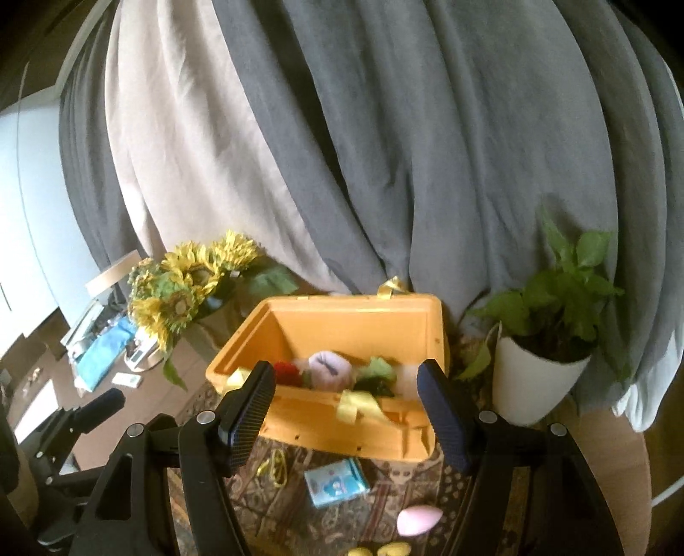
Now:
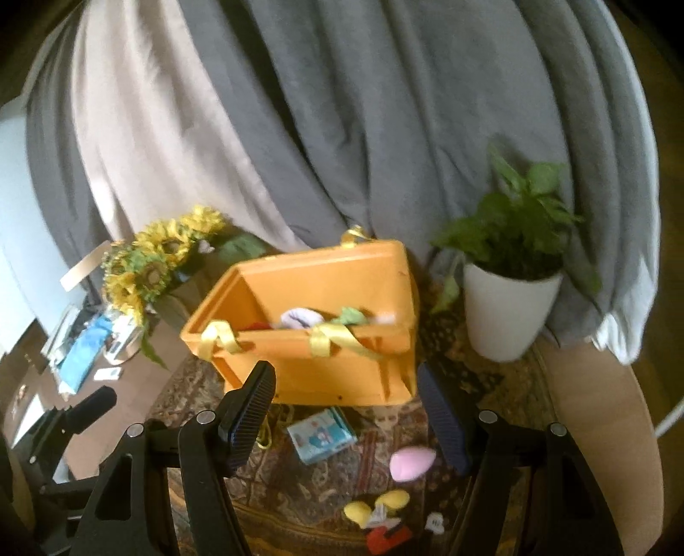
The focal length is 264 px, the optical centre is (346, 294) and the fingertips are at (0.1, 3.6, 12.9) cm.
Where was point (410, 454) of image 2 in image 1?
[418, 511]
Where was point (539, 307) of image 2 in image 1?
[565, 383]
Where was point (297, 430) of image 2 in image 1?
[314, 476]
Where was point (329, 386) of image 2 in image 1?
[349, 435]
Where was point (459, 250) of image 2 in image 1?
[498, 322]
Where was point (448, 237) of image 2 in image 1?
[488, 313]
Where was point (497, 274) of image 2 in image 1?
[531, 351]
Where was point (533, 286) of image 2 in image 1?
[563, 366]
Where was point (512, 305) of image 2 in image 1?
[539, 380]
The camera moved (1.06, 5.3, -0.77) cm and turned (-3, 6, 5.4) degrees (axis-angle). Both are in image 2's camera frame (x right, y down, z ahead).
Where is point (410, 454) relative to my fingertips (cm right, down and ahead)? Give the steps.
In image 1: (418, 511)
Lens distortion: too large to triangulate
Estimated depth ≈ 23.5 cm
Right of the camera ≈ 6.8 cm
Down from the camera ≈ 16.8 cm
From the fingertips = (right, down, depth) - fingertips = (6.8, 16.8, 23.5) - (0.1, 3.6, 12.9) = (6.7, 13.2, 10.6) cm
If I closed now, would that point be between the fingertips? no
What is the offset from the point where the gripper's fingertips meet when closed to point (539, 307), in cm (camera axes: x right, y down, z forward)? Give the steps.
In image 1: (565, 383)
Lens distortion: too large to triangulate
Estimated depth ≈ 25.4 cm
Right of the camera ≈ 23.2 cm
Down from the camera ≈ 1.6 cm
From the fingertips = (right, down, depth) - fingertips = (23.2, 1.6, 25.4) - (0.1, 3.6, 12.9) = (23.1, -2.0, 12.5) cm
If I closed now, would that point be between the fingertips? no
